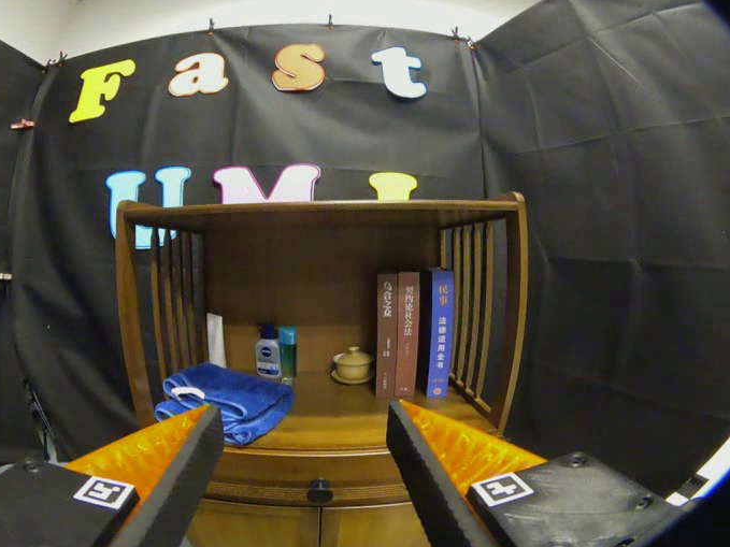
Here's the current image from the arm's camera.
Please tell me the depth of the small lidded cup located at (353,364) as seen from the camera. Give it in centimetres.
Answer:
around 68.3 centimetres
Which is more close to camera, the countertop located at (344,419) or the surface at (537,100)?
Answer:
the countertop located at (344,419)
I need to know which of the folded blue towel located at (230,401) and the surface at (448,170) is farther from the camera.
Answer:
the surface at (448,170)
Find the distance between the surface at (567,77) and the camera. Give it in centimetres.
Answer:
around 83.2 centimetres
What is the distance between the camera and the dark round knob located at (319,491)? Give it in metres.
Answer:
around 0.425 metres
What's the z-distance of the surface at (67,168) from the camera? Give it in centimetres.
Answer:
around 92.6 centimetres
